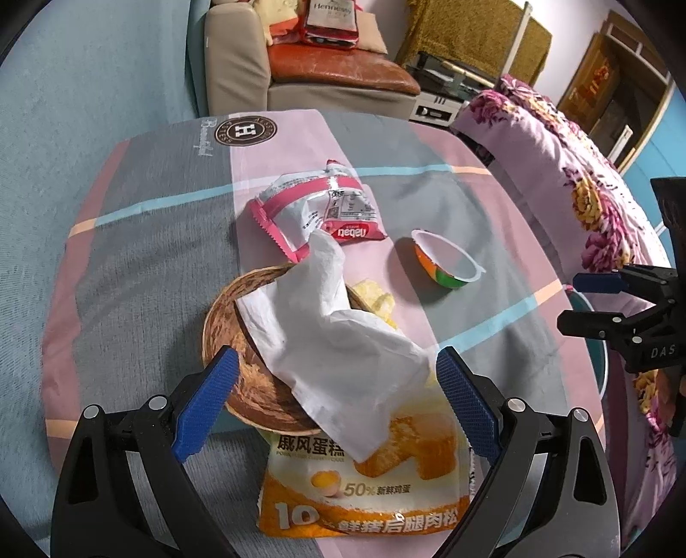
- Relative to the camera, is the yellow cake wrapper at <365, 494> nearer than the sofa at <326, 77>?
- yes
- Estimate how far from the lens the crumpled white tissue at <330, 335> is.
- I'd say 5.3 in.
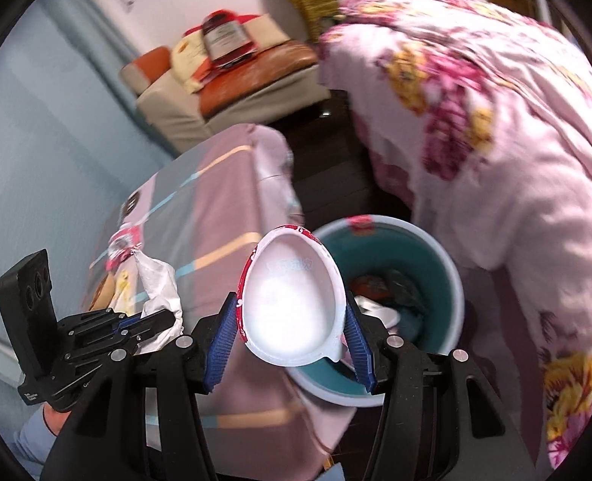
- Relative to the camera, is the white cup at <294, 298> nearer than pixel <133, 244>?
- yes
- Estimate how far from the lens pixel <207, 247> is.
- I'd say 12.2 in.
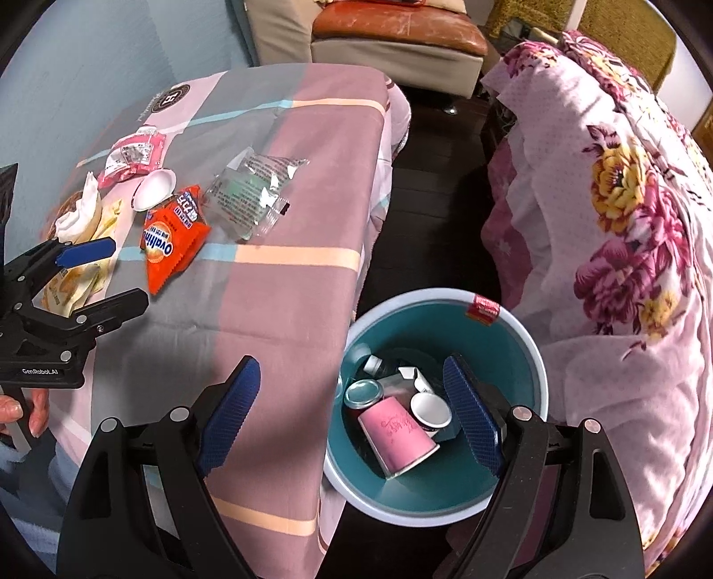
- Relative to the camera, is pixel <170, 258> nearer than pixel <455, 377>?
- no
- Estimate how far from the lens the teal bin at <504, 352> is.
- I'd say 10.4 in.
